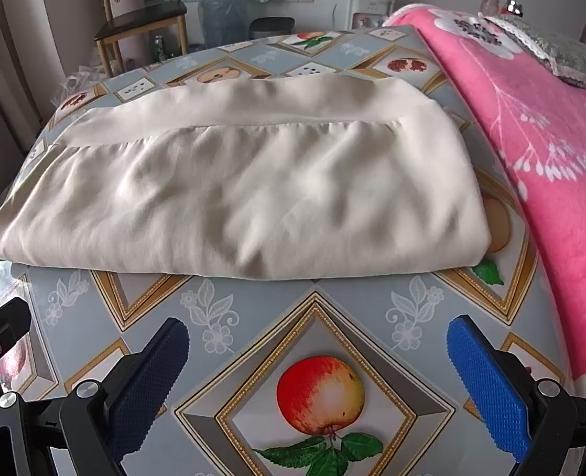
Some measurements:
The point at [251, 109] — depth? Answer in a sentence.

It's 31.9 cm away.

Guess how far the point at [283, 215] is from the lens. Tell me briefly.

Approximately 24.8 cm.

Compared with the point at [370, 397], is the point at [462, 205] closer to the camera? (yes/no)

No

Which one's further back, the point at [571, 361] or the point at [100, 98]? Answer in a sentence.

The point at [100, 98] is more distant.

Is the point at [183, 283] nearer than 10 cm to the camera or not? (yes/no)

No

